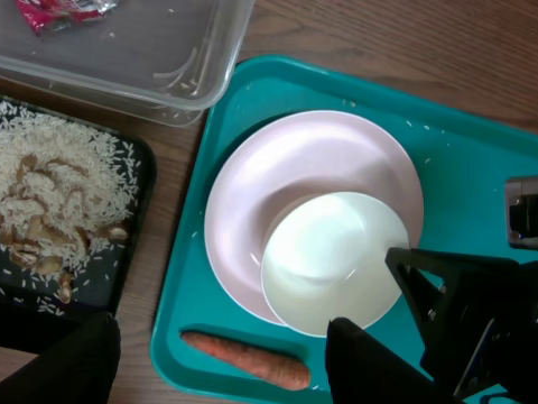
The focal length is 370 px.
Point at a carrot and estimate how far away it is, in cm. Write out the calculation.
Pixel: (271, 366)
Opposite edges: (187, 344), (310, 379)
Apparent span = √((310 - 187)² + (379 - 344)²) = 128 px
Real span ≈ 11.8 cm
Distance = focal length × real span / apparent span = 370 × 11.8 / 128 = 34.1 cm
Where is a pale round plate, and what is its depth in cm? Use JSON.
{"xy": [321, 152], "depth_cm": 29.9}
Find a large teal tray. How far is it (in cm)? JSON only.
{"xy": [467, 152], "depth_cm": 32.2}
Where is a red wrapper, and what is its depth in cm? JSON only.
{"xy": [45, 21], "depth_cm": 21.9}
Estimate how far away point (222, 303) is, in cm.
33.1
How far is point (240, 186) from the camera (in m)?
0.296
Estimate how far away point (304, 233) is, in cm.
31.5
